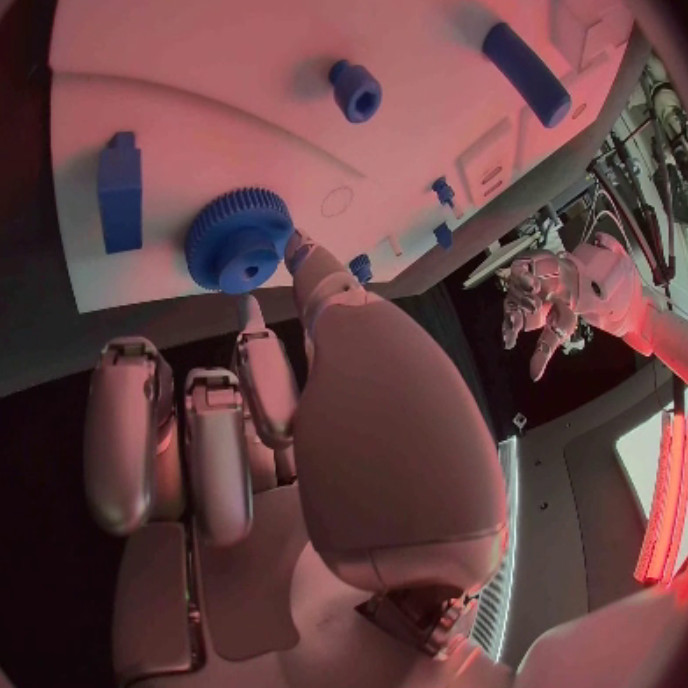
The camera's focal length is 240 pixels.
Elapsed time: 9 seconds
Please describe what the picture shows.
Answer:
A robotic hand reaches toward a blue gear on a pale panel holding several other blue parts, while a second robotic hand is visible in the background under reddish lighting.
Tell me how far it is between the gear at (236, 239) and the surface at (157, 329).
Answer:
Somewhere around 11.4 cm.
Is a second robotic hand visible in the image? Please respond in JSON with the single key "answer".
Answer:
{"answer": "yes"}
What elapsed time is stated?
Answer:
9 seconds
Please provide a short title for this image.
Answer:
Robotic Hand Handling a Blue Gear
